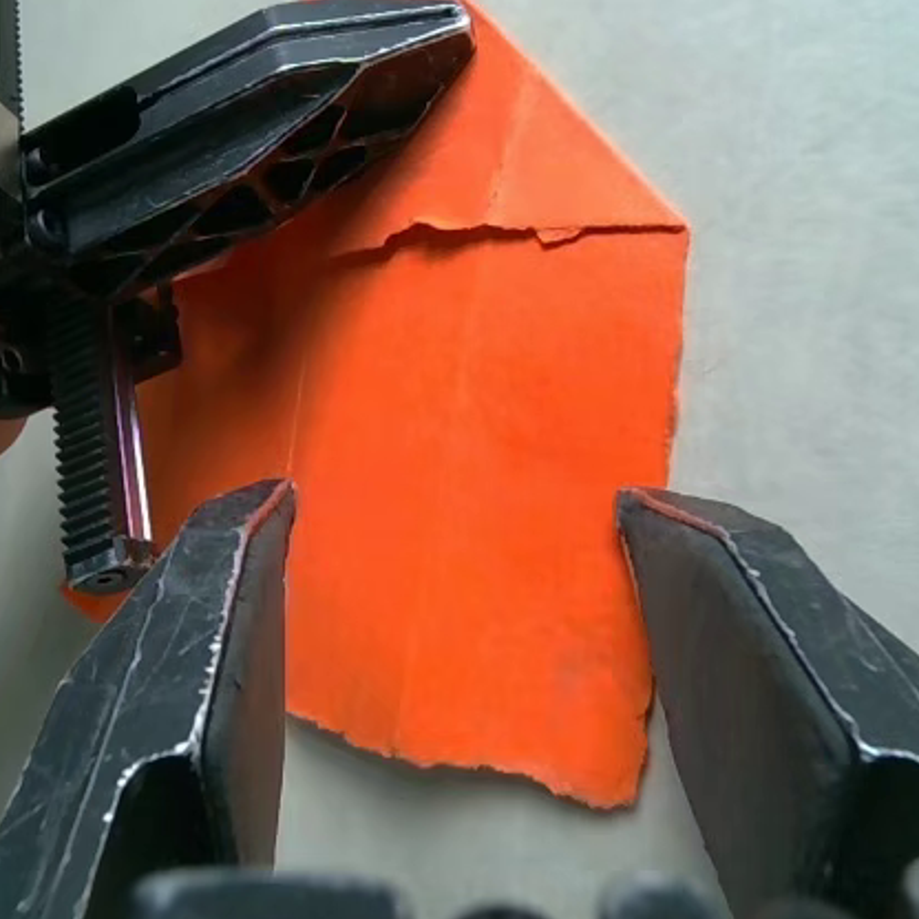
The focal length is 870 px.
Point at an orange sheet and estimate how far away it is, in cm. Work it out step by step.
Position in the image: (447, 350)
Opposite edges: (378, 749), (432, 119)
Apparent size = √((432 - 378)² + (749 - 119)²) = 632 px
True size ≈ 9.4 cm
Distance from the camera = focal length × true size / apparent size = 870 × 9.4 / 632 = 12.9 cm
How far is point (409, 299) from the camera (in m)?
0.133
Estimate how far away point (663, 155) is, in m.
0.113
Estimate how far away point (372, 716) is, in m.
0.124
